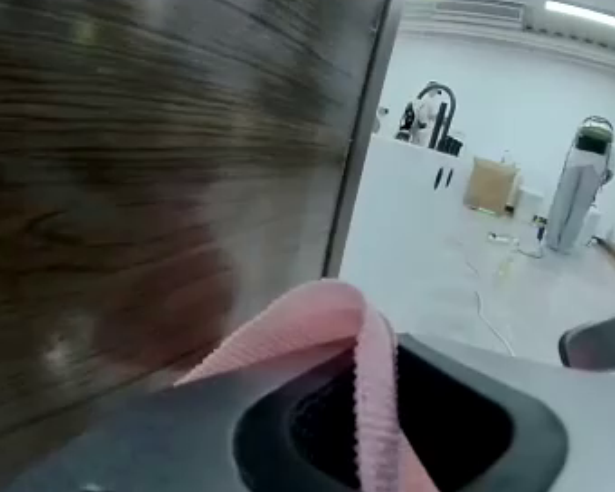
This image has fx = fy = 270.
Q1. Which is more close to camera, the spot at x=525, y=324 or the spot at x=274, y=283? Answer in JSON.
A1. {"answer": "spot at x=274, y=283"}

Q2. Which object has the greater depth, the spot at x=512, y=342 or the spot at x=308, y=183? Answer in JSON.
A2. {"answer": "spot at x=512, y=342"}

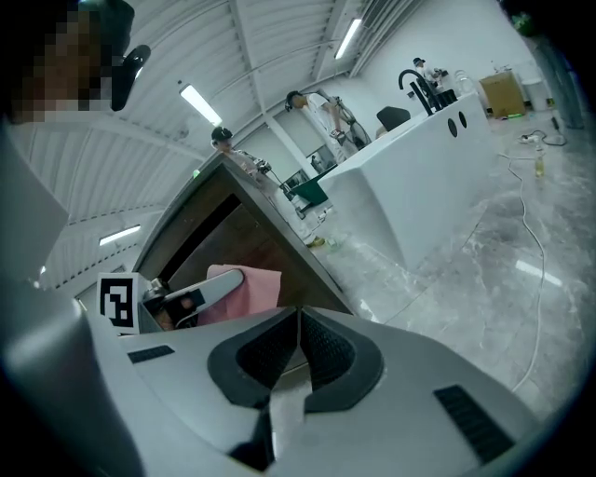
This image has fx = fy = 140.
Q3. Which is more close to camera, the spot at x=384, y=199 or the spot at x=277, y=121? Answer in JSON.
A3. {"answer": "spot at x=384, y=199"}

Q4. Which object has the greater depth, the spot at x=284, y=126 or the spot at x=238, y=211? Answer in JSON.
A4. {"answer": "spot at x=284, y=126"}

